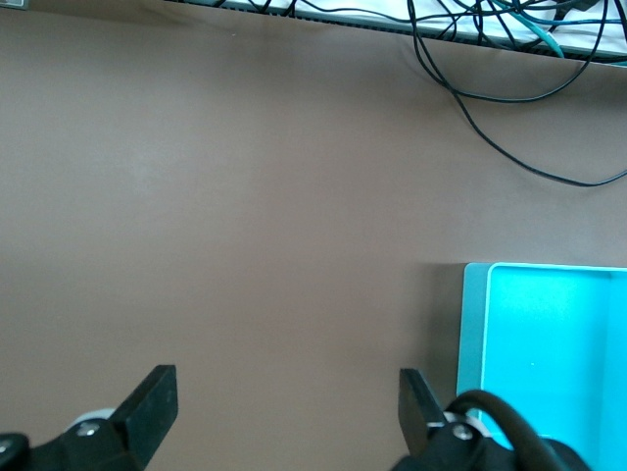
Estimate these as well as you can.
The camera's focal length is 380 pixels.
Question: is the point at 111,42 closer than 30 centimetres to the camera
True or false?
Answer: false

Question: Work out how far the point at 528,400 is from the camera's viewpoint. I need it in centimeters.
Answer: 56.6 centimetres

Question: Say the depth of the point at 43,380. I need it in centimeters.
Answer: 57.0 centimetres

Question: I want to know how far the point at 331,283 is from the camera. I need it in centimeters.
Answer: 56.5 centimetres

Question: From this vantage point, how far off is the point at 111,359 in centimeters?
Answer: 56.9 centimetres

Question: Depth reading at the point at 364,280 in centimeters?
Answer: 56.5 centimetres

